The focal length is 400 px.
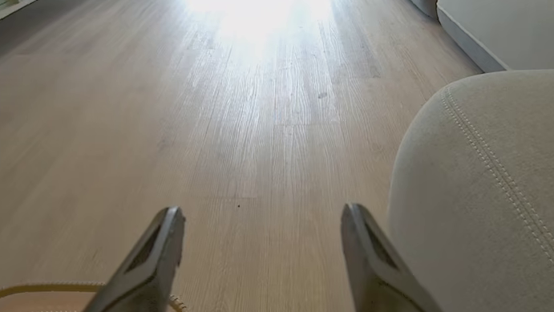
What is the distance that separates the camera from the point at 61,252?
74.3 centimetres

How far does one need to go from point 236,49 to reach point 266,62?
0.18 m

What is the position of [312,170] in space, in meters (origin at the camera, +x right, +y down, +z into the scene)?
(0.081, 0.034, 0.926)

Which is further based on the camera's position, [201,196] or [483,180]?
[201,196]

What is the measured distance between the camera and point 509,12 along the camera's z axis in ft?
3.49

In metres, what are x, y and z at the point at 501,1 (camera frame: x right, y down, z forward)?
(0.614, -0.424, 1.105)

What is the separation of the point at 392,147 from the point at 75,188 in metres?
0.76

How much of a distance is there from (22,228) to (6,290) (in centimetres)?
38.6

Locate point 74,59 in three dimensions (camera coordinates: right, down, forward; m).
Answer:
(-0.818, -0.389, 1.564)

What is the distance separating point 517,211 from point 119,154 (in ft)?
2.97

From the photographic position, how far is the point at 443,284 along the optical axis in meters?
0.39

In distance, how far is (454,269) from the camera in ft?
1.23

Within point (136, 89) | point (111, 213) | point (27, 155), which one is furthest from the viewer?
point (136, 89)

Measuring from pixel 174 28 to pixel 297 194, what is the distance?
1290 mm

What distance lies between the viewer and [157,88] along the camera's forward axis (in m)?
1.31

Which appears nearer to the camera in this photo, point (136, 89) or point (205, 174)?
point (205, 174)

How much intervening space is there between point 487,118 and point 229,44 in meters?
1.34

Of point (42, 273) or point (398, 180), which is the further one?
point (42, 273)

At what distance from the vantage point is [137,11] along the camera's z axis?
2.08 m

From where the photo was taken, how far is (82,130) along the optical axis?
1.11 meters

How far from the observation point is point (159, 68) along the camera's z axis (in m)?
1.45

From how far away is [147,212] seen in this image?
826mm

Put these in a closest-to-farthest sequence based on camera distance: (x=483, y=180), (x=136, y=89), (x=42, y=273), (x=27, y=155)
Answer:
(x=483, y=180)
(x=42, y=273)
(x=27, y=155)
(x=136, y=89)
